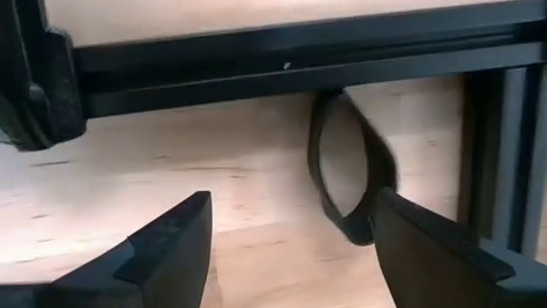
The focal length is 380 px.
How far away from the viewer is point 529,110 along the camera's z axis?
135 millimetres

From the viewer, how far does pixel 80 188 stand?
0.13m

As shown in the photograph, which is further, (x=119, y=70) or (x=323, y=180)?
(x=323, y=180)

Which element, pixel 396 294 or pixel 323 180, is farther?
pixel 323 180

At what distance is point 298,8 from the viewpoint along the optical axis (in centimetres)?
12.3

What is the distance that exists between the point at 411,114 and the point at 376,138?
1.7 centimetres

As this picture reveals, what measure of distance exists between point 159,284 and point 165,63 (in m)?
0.07

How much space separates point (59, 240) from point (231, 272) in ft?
0.22

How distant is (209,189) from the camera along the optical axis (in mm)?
142

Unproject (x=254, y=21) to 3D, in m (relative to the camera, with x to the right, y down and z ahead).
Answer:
(-0.006, -0.044, 0.123)

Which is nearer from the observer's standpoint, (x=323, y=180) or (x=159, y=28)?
(x=159, y=28)

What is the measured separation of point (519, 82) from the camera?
13.1cm

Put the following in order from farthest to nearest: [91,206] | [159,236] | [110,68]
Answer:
[91,206] → [110,68] → [159,236]

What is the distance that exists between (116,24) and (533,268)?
123 mm

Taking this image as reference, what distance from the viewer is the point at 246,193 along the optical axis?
0.476ft

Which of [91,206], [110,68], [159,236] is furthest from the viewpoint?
[91,206]

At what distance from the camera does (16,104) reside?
0.294 ft

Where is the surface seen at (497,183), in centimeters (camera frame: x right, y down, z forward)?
(8.4, 1.1, 14.4)

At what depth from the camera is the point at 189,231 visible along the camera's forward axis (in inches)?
3.11

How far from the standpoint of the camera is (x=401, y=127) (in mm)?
147

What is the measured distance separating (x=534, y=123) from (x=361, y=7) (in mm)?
75

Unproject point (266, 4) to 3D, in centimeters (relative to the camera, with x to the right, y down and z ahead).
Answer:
(-0.2, -4.9, 12.1)

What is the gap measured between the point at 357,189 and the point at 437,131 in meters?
0.04
